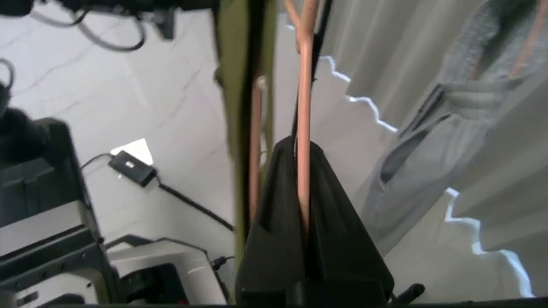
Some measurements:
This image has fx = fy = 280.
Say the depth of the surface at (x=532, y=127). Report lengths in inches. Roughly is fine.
35 in
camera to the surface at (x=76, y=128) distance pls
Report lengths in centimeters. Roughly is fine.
140 cm
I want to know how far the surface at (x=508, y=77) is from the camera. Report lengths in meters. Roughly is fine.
0.33 m
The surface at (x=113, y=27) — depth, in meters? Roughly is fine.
1.86 m
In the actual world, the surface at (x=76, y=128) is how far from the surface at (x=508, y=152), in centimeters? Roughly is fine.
191 cm
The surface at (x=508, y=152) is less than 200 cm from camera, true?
yes
